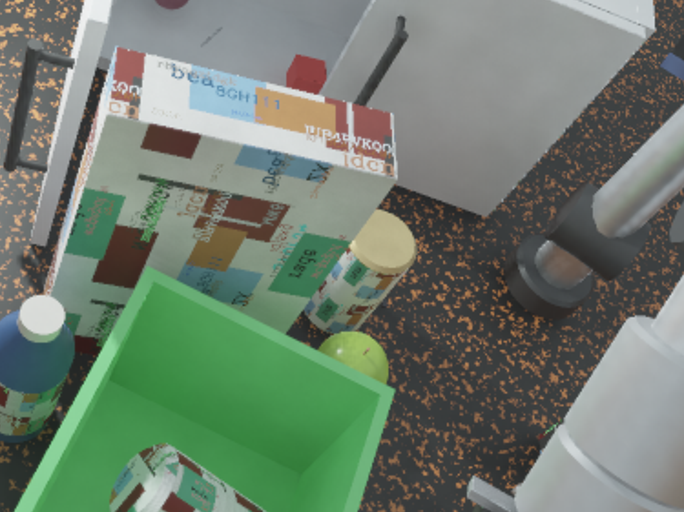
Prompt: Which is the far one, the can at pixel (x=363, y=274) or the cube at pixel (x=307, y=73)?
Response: the cube

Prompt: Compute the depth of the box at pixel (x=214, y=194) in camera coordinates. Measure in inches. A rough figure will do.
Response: 27 inches

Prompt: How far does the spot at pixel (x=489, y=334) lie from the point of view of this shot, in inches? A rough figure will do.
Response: 41 inches

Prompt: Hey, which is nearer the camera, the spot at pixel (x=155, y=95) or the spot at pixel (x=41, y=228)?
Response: the spot at pixel (x=155, y=95)

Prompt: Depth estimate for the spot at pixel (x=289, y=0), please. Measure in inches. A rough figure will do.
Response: 44 inches

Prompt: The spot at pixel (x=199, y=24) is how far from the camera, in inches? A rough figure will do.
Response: 43 inches

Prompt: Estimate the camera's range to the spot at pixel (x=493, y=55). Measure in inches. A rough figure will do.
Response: 37 inches

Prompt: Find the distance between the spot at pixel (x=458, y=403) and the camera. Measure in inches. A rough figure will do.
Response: 39 inches

